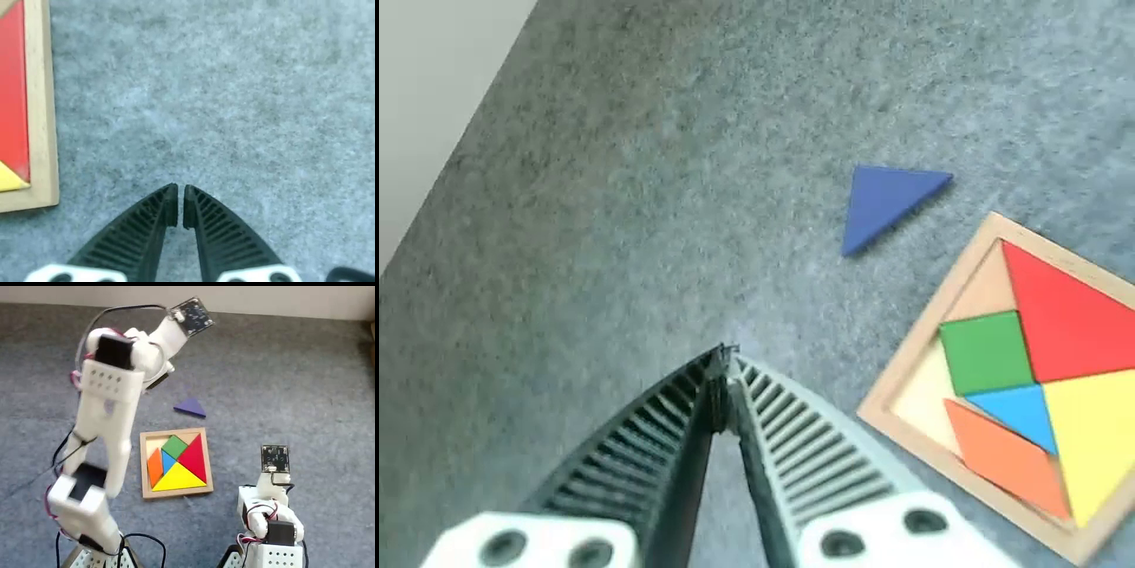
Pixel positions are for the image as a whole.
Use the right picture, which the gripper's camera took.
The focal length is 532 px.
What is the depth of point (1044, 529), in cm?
24.8
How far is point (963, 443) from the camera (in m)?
0.256
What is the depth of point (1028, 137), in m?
0.252
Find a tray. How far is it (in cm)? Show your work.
Pixel: (911, 368)
Edges: (971, 493), (1118, 277)
Size in the image = sqrt((1118 - 971)**2 + (493 - 277)**2) = 261 px
True size ~ 11.9 cm
Depth = focal length * true size / size in the image = 532 * 11.9 / 261 = 24.3 cm
